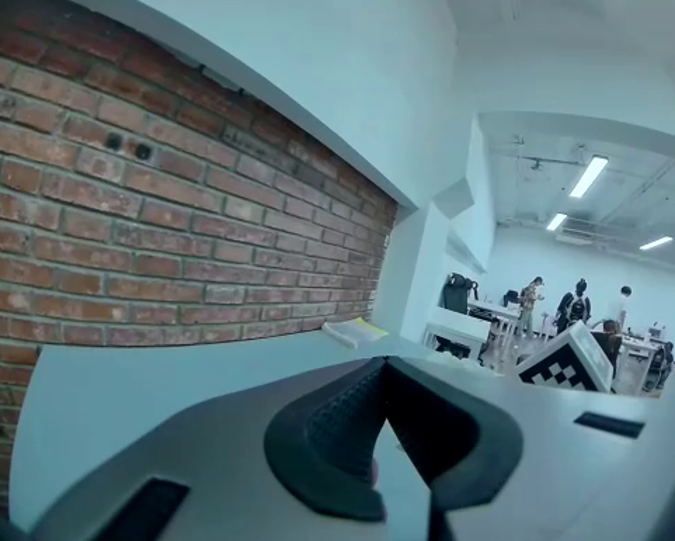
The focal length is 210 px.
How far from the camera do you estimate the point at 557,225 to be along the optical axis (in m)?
3.13

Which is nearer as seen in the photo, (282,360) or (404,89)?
(282,360)

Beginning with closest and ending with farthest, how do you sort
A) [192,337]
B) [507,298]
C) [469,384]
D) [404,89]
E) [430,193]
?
[469,384] < [192,337] < [404,89] < [430,193] < [507,298]

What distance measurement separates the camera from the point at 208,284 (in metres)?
0.55

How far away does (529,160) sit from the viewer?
2.02m

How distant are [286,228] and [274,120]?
13.00 inches

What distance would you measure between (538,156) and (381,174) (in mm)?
3044

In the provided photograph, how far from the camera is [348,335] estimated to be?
0.85 meters

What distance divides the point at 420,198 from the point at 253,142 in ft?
2.68

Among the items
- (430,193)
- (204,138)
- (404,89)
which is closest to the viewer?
(204,138)

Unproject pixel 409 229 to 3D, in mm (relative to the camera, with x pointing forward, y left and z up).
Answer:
(1068, -377, 217)

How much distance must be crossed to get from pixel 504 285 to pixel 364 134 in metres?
5.44

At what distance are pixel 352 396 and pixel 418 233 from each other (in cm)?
106.4

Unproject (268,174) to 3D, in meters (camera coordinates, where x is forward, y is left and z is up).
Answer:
(0.586, 0.208, 0.272)

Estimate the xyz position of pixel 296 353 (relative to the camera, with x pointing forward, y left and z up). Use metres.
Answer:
(0.666, 0.133, -0.261)

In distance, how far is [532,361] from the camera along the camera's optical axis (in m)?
0.12

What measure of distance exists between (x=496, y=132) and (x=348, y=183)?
117.0 cm

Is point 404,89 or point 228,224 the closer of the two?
point 228,224

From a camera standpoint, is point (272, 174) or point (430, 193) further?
point (430, 193)

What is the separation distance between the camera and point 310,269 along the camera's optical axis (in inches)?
31.14

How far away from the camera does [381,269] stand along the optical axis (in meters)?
1.15

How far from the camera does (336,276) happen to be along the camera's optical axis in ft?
2.95

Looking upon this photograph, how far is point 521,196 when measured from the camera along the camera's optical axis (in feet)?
10.05
